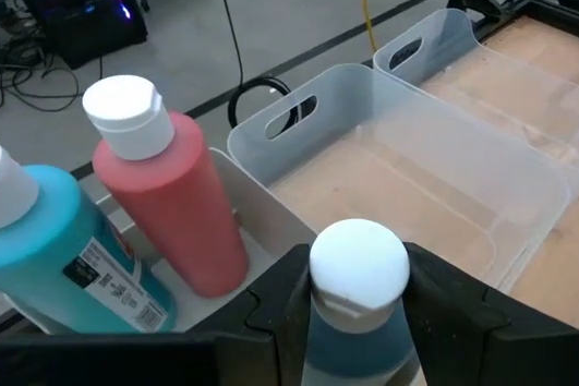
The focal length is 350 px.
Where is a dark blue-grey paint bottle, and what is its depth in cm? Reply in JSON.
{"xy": [354, 348], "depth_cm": 10.5}
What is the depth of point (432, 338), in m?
0.080
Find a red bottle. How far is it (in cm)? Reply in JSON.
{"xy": [169, 201], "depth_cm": 15.7}
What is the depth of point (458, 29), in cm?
37.1
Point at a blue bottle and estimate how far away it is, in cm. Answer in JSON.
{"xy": [44, 255], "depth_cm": 13.5}
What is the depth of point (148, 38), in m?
2.088
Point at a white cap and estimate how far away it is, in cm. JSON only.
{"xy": [360, 261], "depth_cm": 9.5}
